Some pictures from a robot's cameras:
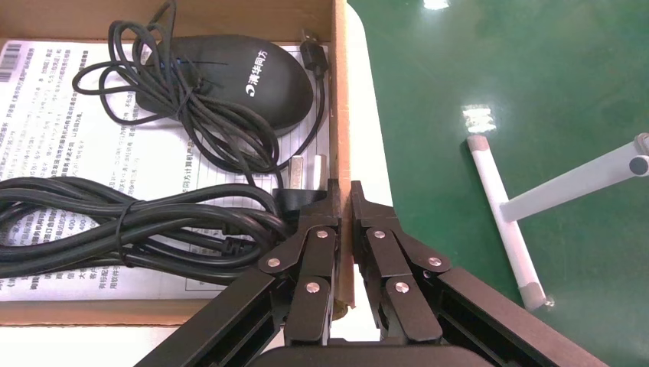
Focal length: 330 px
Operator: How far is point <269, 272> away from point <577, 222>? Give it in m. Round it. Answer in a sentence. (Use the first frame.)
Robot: That's roughly 1.16m.
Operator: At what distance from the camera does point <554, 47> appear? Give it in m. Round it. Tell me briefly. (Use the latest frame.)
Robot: 1.23m or so.
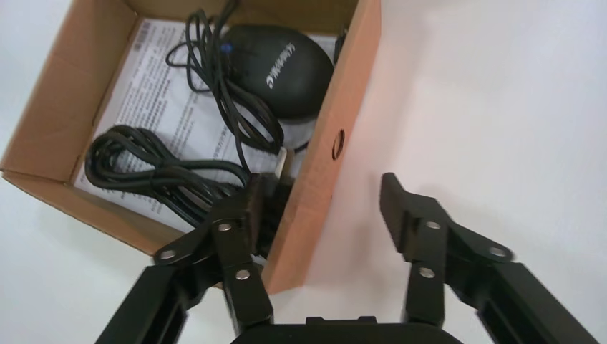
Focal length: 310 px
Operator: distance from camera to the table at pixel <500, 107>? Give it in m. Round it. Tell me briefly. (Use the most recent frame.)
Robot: Looks like 0.19m.
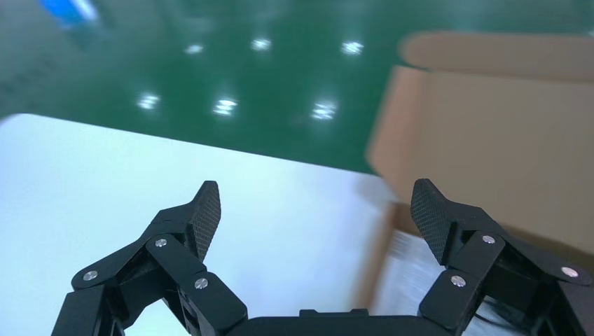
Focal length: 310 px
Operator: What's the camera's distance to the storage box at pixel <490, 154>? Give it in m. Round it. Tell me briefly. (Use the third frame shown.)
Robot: Approximately 0.31m.
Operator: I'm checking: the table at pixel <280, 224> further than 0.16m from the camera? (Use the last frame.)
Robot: yes
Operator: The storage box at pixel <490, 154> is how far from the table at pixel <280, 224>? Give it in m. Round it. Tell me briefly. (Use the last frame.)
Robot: Somewhere around 0.25m.
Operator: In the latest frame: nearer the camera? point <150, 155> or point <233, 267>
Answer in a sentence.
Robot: Point <233, 267> is the nearer one.
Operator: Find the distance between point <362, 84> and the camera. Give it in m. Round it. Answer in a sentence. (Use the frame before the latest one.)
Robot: That's 0.20m.
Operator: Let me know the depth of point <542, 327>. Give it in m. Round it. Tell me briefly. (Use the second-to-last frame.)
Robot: 0.07m, roughly.
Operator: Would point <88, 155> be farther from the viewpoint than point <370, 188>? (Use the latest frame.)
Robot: yes
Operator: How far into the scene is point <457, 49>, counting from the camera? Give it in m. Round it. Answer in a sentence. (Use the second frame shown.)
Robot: The camera is 0.20m from point <457, 49>.
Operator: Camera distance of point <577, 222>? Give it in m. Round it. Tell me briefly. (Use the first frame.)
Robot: Approximately 0.97m.
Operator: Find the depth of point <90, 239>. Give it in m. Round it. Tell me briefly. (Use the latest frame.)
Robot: Somewhere near 0.45m.
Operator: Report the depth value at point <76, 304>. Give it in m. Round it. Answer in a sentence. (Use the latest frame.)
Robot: Point <76, 304> sits about 0.08m away.
